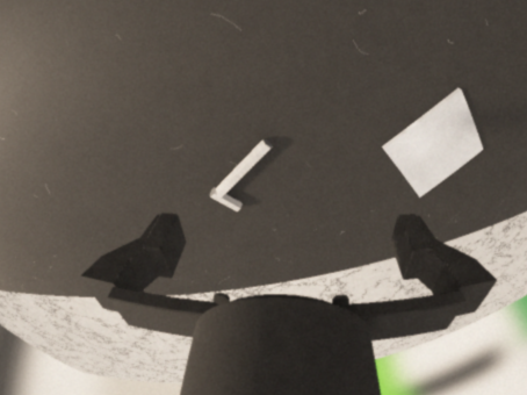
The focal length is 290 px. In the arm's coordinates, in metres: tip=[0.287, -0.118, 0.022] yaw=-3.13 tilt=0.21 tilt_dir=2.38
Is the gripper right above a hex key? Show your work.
Hex key: at (237, 174)
Spot straight below the gripper: (270, 124)
Error right in the picture ≈ -0.028 m
Error up in the picture ≈ -0.037 m
Picture right, in the arm's axes = (cos(yaw), sin(yaw)) = (cos(-3.13), sin(-3.13)) = (-1.000, -0.012)
Picture up, in the arm's axes = (-sin(yaw), cos(yaw)) = (0.012, -1.000)
Move = error right × picture right + error up × picture up = -0.028 × (-1.000, -0.012) + (-0.037) × (0.012, -1.000) = (0.028, 0.037) m
Goal = tip + move = (0.287, -0.118) + (0.028, 0.037) = (0.315, -0.081) m
Distance to move = √(0.028² + 0.037²) = 0.046 m
Lined up (within 0.02 m)? 0.046 ≥ 0.02, so no
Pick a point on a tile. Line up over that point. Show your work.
Tile: at (435, 144)
Spot straight below the gripper: (270, 124)
Error right in the picture ≈ 0.145 m
Error up in the picture ≈ -0.028 m
Picture right, in the arm's axes = (cos(yaw), sin(yaw)) = (cos(-3.13), sin(-3.13)) = (-1.000, -0.012)
Picture up, in the arm's axes = (-sin(yaw), cos(yaw)) = (0.012, -1.000)
Move = error right × picture right + error up × picture up = 0.145 × (-1.000, -0.012) + (-0.028) × (0.012, -1.000) = (-0.145, 0.026) m
Goal = tip + move = (0.287, -0.118) + (-0.145, 0.026) = (0.142, -0.092) m
Distance to move = √((-0.145)² + 0.026²) = 0.147 m
Lined up already (within 0.02 m)? 0.147 ≥ 0.02, so no
